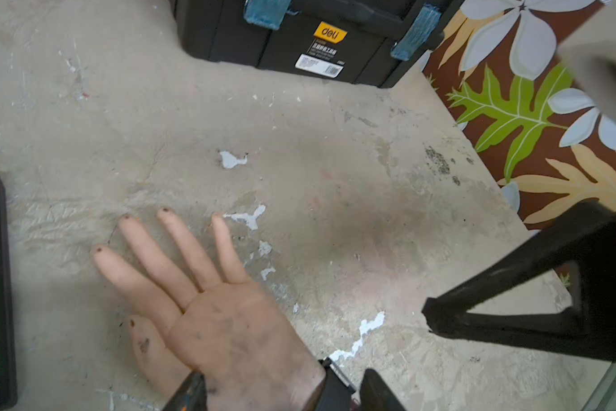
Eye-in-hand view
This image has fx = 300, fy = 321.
**For alignment with the black toolbox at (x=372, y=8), what lateral step should the arm take? [centimetres]**
Right by 11.2 cm

**How deep is the black toolbox relative to the fingertips, in the gripper's pointing direction? [centimetres]**
40.4 cm

**In the image seen by the wrist camera, must the arm shift upward or downward to aim at the black toolbox?**
Up

